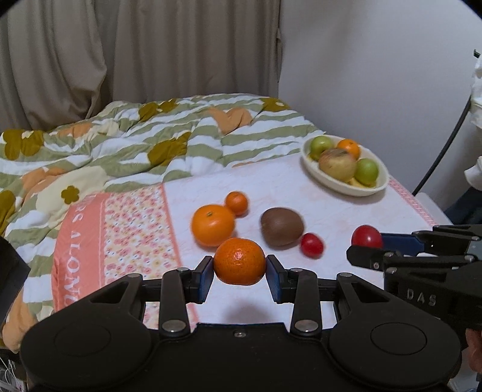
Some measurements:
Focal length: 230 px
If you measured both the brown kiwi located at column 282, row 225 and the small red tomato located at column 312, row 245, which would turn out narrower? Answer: small red tomato
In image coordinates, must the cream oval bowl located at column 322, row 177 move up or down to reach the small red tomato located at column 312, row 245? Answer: down
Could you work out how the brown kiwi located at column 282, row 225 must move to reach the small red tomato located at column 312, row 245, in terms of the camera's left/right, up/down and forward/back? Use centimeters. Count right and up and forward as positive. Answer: 4.0, -2.7, -0.3
